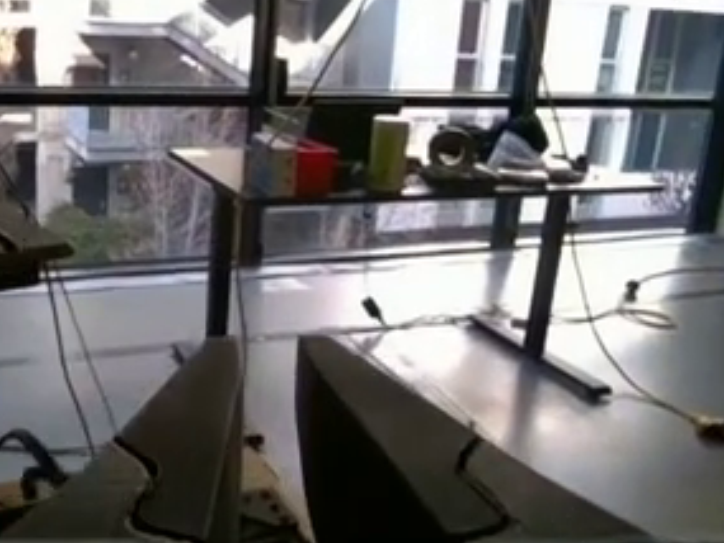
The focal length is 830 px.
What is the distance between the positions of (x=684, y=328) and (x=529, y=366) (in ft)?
3.149

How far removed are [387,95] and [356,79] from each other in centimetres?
20.9

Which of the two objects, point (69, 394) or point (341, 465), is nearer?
point (341, 465)

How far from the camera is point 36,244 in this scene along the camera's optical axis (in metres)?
1.065

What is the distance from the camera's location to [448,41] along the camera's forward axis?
432.6cm

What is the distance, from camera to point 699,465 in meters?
2.942

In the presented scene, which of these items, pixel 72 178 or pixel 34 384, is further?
pixel 72 178

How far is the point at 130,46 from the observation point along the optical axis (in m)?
3.479

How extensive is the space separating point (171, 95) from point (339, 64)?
87.1 cm

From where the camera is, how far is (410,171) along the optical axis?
2.863 m

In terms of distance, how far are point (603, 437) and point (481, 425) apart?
40.2 cm

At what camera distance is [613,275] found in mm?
4693

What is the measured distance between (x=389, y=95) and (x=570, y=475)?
217.9 centimetres

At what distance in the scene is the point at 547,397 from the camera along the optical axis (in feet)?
10.964

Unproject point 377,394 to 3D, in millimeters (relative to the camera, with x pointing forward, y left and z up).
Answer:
(88, -1, -13)

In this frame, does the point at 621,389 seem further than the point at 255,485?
Yes

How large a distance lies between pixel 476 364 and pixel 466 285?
86.4 centimetres

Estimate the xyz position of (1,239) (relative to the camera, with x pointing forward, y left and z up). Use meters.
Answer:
(1.069, 0.495, 0.042)

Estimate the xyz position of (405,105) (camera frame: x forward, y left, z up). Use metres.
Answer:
(4.303, -0.207, 0.855)

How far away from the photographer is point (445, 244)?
465.3cm

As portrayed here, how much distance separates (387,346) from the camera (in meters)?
3.604

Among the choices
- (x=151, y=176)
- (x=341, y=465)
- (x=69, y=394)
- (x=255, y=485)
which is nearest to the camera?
(x=341, y=465)

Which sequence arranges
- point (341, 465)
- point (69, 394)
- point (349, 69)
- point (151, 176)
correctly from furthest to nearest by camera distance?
point (349, 69), point (151, 176), point (69, 394), point (341, 465)
